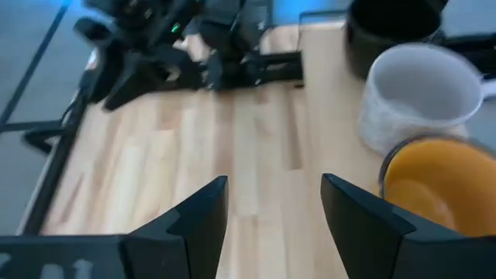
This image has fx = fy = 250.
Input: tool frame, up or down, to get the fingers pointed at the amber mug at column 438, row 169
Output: The gripper should go down.
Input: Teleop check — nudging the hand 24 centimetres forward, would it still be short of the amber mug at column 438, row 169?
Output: No
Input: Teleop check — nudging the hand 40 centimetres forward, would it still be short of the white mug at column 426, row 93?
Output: No
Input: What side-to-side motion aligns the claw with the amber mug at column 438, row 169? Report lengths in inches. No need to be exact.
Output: That's 7 inches right.
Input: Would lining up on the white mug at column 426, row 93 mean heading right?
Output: Yes
